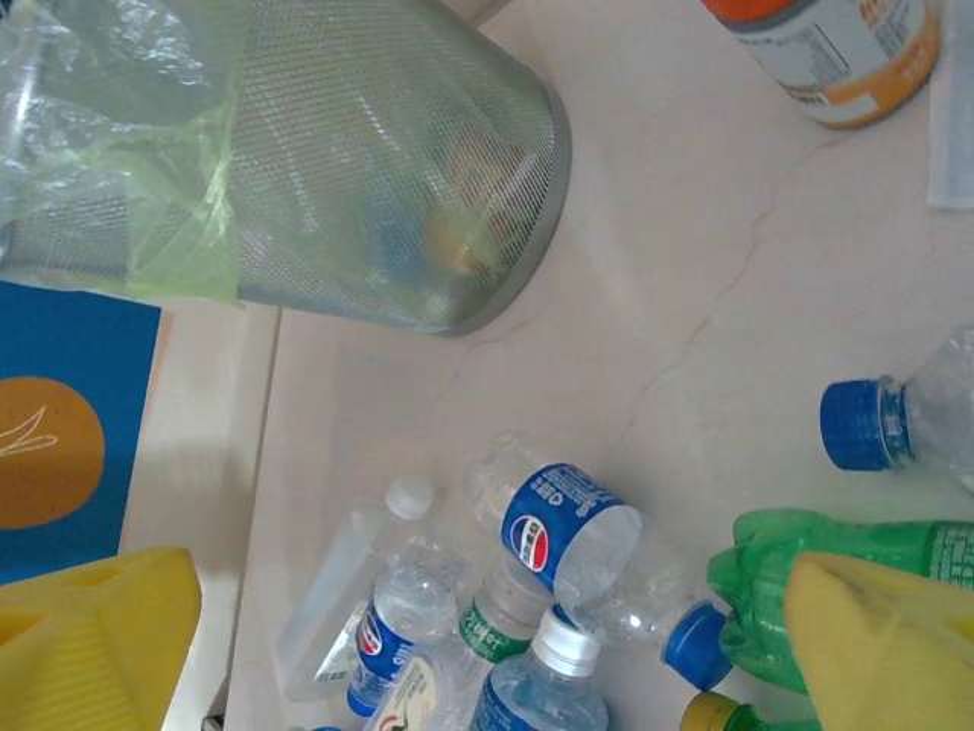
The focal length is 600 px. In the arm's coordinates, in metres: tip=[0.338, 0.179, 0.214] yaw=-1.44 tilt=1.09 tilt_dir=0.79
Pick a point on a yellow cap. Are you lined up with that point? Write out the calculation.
Yellow cap: at (716, 708)
Going straight down, the gripper lands at: (905, 569)
Gap right in the picture ≈ -0.059 m
Gap up in the picture ≈ -0.051 m
Picture right, in the arm's axes = (cos(yaw), sin(yaw)) = (cos(-1.44), sin(-1.44)) = (0.130, -0.991)
Picture up, in the arm's axes = (-sin(yaw), cos(yaw)) = (0.991, 0.130)
Move = gap right * picture right + gap up * picture up = -0.059 * (0.130, -0.991) + (-0.051) * (0.991, 0.130) = (-0.058, 0.052) m
Goal = tip + move = (0.338, 0.179) + (-0.058, 0.052) = (0.280, 0.231) m
Distance to move = sqrt((-0.058)^2 + 0.052^2) = 0.078 m
Lined up (within 0.02 m)? 0.078 >= 0.02, so no
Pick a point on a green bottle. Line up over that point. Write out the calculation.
Green bottle: at (749, 574)
Going straight down, the gripper lands at: (905, 569)
Gap right in the picture ≈ -0.035 m
Gap up in the picture ≈ -0.003 m
Picture right, in the arm's axes = (cos(yaw), sin(yaw)) = (cos(-1.44), sin(-1.44)) = (0.130, -0.991)
Picture up, in the arm's axes = (-sin(yaw), cos(yaw)) = (0.991, 0.130)
Move = gap right * picture right + gap up * picture up = -0.035 * (0.130, -0.991) + (-0.003) * (0.991, 0.130) = (-0.008, 0.034) m
Goal = tip + move = (0.338, 0.179) + (-0.008, 0.034) = (0.330, 0.213) m
Distance to move = sqrt((-0.008)^2 + 0.034^2) = 0.035 m
Lined up to begin with (within 0.02 m)? 0.035 >= 0.02, so no
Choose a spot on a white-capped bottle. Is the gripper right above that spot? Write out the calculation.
White-capped bottle: at (539, 692)
Going straight down, the gripper lands at: (905, 569)
Gap right in the picture ≈ -0.146 m
Gap up in the picture ≈ -0.057 m
Picture right, in the arm's axes = (cos(yaw), sin(yaw)) = (cos(-1.44), sin(-1.44)) = (0.130, -0.991)
Picture up, in the arm's axes = (-sin(yaw), cos(yaw)) = (0.991, 0.130)
Move = gap right * picture right + gap up * picture up = -0.146 * (0.130, -0.991) + (-0.057) * (0.991, 0.130) = (-0.075, 0.137) m
Goal = tip + move = (0.338, 0.179) + (-0.075, 0.137) = (0.263, 0.316) m
Distance to move = sqrt((-0.075)^2 + 0.137^2) = 0.156 m
Lined up (within 0.02 m)? 0.156 >= 0.02, so no
